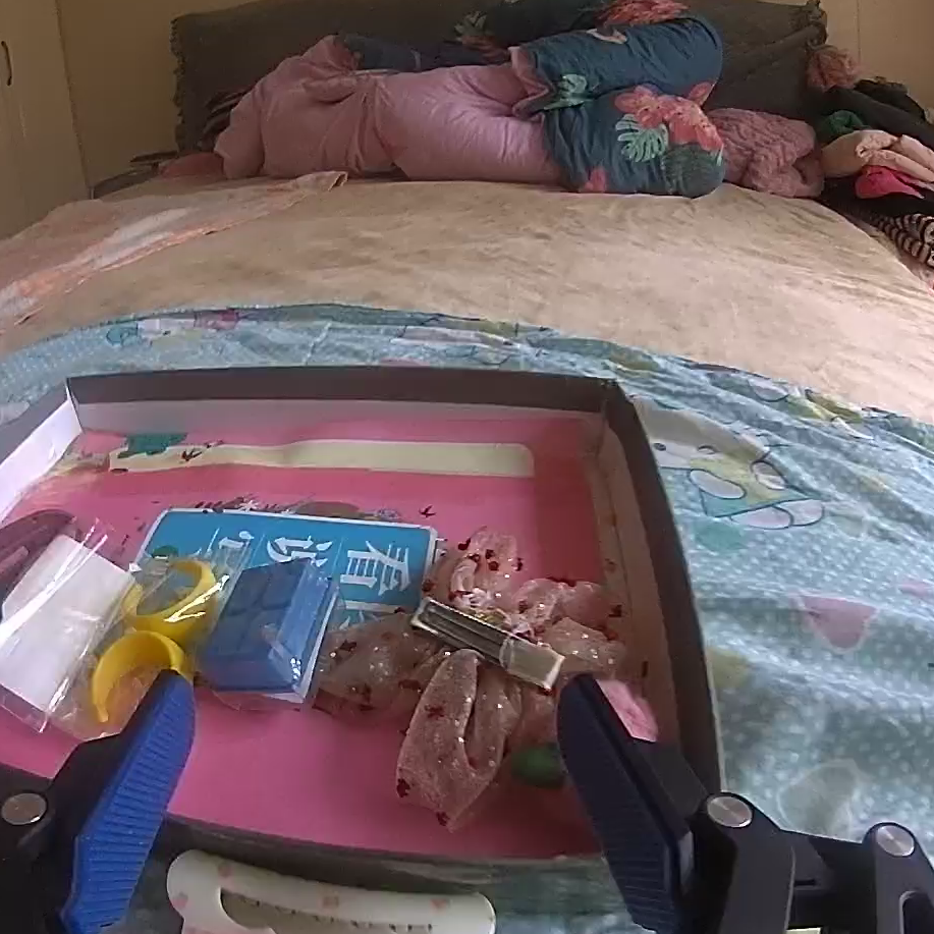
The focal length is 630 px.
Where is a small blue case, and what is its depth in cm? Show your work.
Location: (276, 612)
Edge pixels: (241, 690), (306, 561)
Size in pixels = √((306 − 241)² + (690 − 561)²) = 144 px
Actual size ≈ 4.4 cm
Depth = focal length × actual size ÷ size in pixels = 630 × 4.4 ÷ 144 = 19.2 cm
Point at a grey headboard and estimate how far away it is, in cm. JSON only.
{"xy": [230, 47], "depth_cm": 164.0}
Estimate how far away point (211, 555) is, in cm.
24.5
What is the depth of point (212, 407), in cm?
32.2
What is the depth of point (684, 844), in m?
0.067
